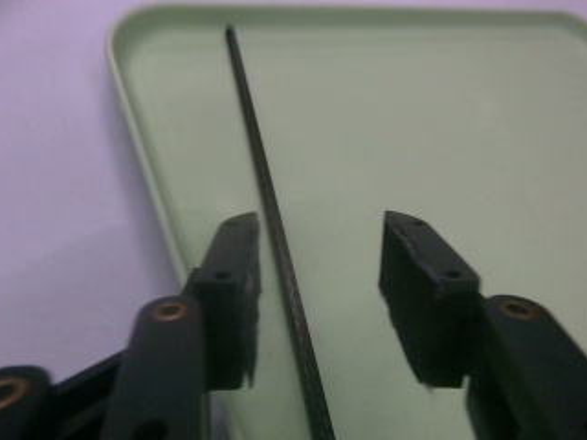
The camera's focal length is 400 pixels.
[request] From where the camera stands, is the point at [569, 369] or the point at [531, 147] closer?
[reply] the point at [569, 369]
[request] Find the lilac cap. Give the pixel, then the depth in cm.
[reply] I can't tell, because I don't see any lilac cap.
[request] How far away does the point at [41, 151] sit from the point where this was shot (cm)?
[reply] approximately 14 cm
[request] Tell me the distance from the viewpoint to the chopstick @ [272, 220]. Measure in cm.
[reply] approximately 15 cm
